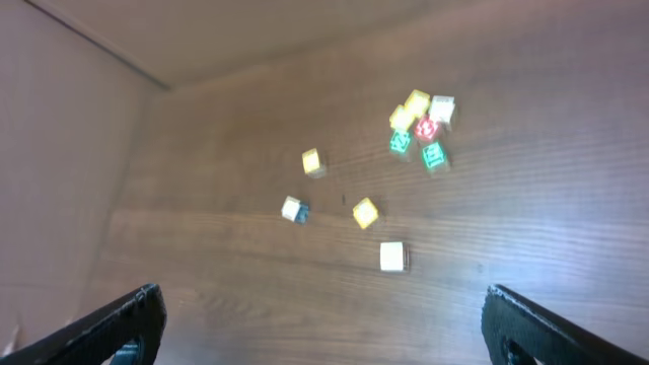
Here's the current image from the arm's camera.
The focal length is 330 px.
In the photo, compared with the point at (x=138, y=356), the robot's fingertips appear higher.
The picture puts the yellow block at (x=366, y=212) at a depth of 47.6 cm.
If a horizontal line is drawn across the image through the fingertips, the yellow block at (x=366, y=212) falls above it.
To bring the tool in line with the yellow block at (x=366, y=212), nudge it right.
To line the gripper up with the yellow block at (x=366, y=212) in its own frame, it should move 6.2 cm to the right and 16.7 cm down.
